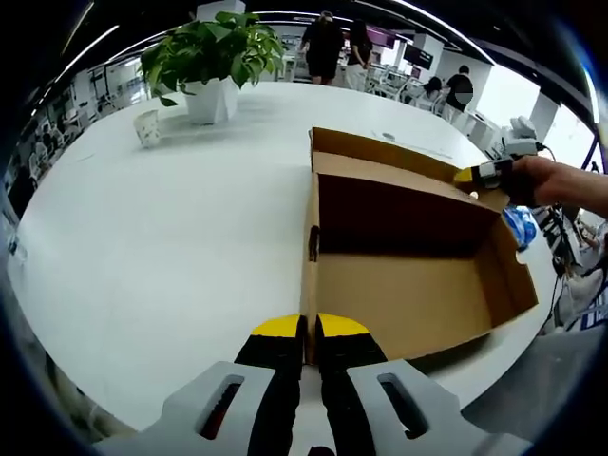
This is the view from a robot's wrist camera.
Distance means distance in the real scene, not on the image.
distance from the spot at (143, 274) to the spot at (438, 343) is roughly 0.344 m
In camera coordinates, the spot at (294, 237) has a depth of 0.240 m.
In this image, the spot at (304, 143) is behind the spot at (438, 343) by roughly 0.234 m.
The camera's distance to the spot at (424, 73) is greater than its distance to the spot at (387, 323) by 2.389 m.
